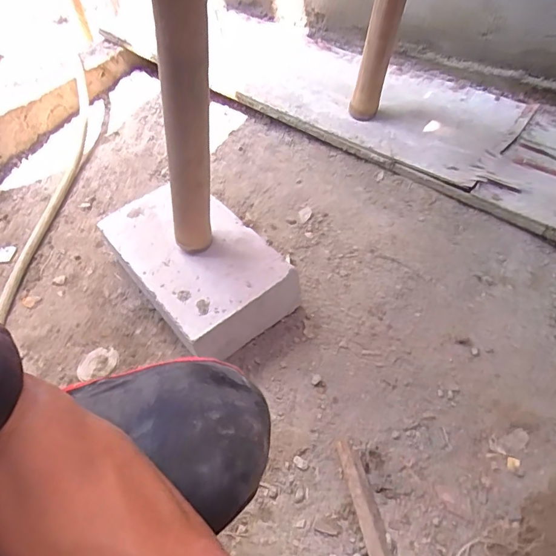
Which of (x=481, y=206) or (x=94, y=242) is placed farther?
(x=94, y=242)

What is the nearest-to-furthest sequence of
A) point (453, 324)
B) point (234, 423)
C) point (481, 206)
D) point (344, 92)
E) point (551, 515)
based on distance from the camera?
point (234, 423), point (551, 515), point (453, 324), point (481, 206), point (344, 92)

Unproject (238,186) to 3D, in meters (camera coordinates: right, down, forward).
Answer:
(-0.086, -0.201, 1.011)

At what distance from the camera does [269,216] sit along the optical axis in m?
0.94

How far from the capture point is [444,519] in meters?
0.57

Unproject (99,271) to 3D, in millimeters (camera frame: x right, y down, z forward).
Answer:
(-345, -12, 886)

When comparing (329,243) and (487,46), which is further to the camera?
(487,46)

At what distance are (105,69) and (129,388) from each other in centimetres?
115.0

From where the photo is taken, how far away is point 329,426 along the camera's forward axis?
2.154 ft

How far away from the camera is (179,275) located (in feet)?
2.40

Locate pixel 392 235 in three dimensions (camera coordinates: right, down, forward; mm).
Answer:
(214, -78, 854)

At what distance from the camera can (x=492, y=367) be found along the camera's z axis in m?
0.69

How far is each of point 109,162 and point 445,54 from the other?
80.3 cm

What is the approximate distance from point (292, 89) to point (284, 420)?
2.726ft

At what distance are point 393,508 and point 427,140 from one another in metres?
0.67

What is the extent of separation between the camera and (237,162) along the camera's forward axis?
1.03 m

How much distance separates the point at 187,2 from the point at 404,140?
564mm

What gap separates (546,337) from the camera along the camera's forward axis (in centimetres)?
71.1

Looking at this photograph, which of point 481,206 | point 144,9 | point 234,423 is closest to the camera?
point 234,423

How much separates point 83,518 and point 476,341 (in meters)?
0.64

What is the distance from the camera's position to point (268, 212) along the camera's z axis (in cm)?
97.2

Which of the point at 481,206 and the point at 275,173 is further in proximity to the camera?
the point at 275,173

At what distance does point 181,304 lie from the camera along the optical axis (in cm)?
69.1
